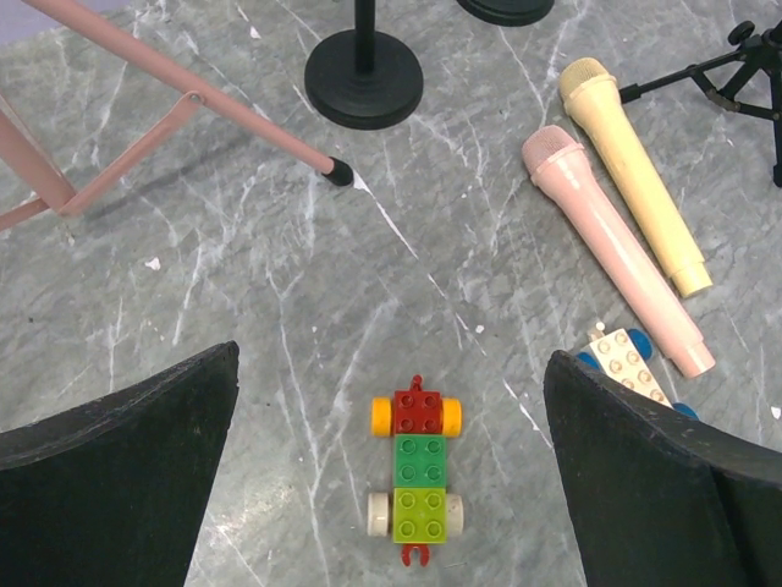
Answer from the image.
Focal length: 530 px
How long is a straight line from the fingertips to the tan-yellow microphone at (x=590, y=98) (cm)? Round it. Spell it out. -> Forty-one centimetres
